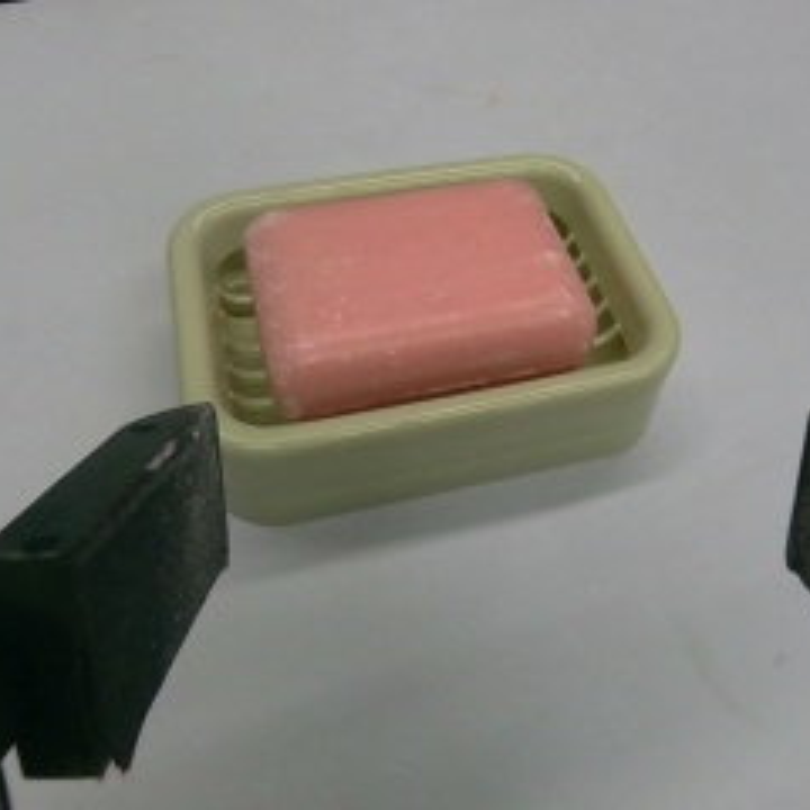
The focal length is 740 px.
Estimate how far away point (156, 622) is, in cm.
7.8
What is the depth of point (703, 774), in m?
0.158
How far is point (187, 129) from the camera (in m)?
0.260
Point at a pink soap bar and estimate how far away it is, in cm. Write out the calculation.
Position in the image: (416, 295)
Edges: (257, 320), (573, 267)
Size in the image = sqrt((573 - 257)^2 + (320 - 267)^2) = 320 px
Physical size: about 7.4 cm
Distance = focal length * physical size / size in the image = 740 * 7.4 / 320 = 17.1 cm
